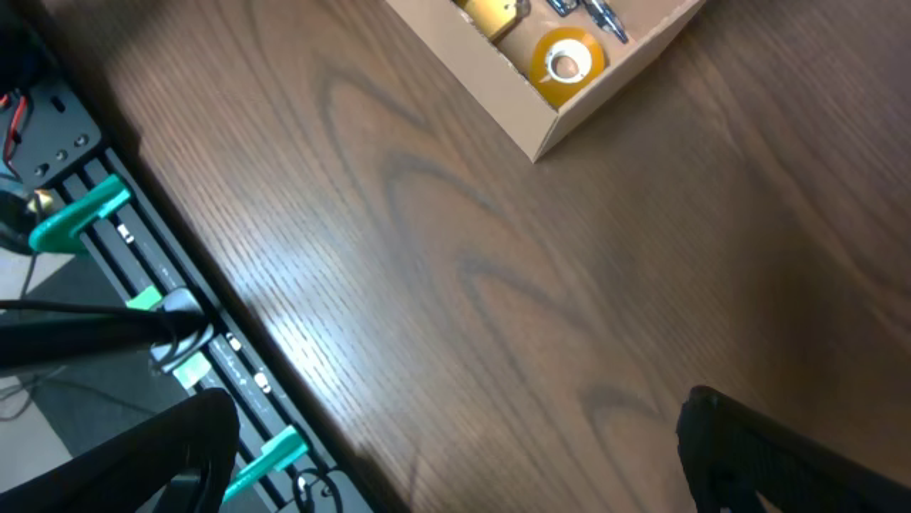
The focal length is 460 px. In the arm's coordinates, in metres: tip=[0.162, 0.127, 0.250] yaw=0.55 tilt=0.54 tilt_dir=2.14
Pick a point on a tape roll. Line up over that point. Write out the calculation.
Tape roll: pixel (567, 43)
Where the gripper would land: (456, 337)
Offset right in the image ≈ 0.084 m
Offset up in the image ≈ 0.227 m
Image right, in the arm's axes = (cos(yaw), sin(yaw)) = (cos(0.55), sin(0.55)) = (0.853, 0.523)
Image up, in the arm's axes = (-sin(yaw), cos(yaw)) = (-0.523, 0.853)
Move = offset right × image right + offset up × image up = 0.084 × (0.853, 0.523) + 0.227 × (-0.523, 0.853) = (-0.047, 0.238) m
Target = tip + move = (0.162, 0.127) + (-0.047, 0.238) = (0.115, 0.365) m
Length of the move = √((-0.047)² + 0.238²) = 0.243 m
Lined up before the move (within 0.02 m)? 0.243 ≥ 0.02, so no
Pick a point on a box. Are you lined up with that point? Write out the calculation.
Box: pixel (488, 66)
Where the gripper would land: (456, 337)
Offset right in the image ≈ 0.019 m
Offset up in the image ≈ 0.174 m
Image right, in the arm's axes = (cos(yaw), sin(yaw)) = (cos(0.55), sin(0.55)) = (0.853, 0.523)
Image up, in the arm's axes = (-sin(yaw), cos(yaw)) = (-0.523, 0.853)
Move = offset right × image right + offset up × image up = 0.019 × (0.853, 0.523) + 0.174 × (-0.523, 0.853) = (-0.075, 0.158) m
Target = tip + move = (0.162, 0.127) + (-0.075, 0.158) = (0.087, 0.285) m
Length of the move = √((-0.075)² + 0.158²) = 0.175 m
Lined up (within 0.02 m)? 0.175 ≥ 0.02, so no
